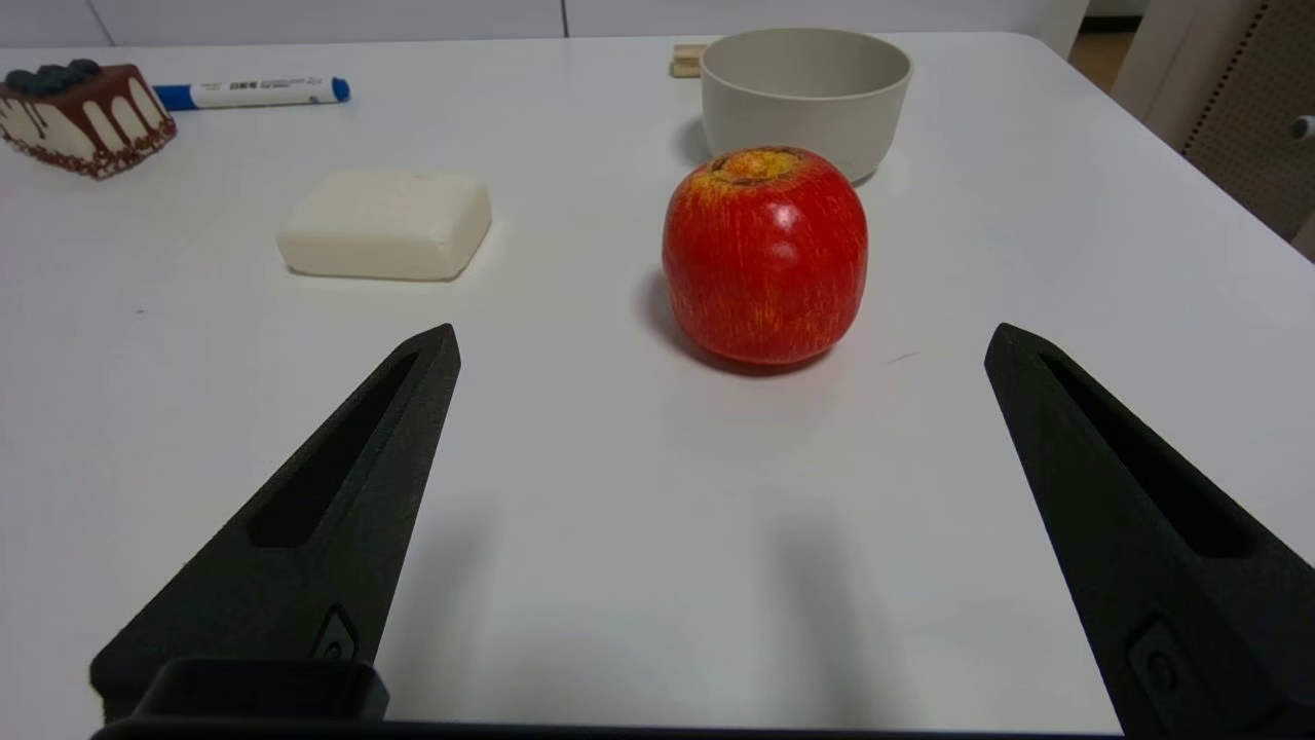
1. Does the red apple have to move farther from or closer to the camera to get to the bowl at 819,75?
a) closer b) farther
b
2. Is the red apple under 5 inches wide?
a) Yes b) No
a
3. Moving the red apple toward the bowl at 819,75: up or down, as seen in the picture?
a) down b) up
b
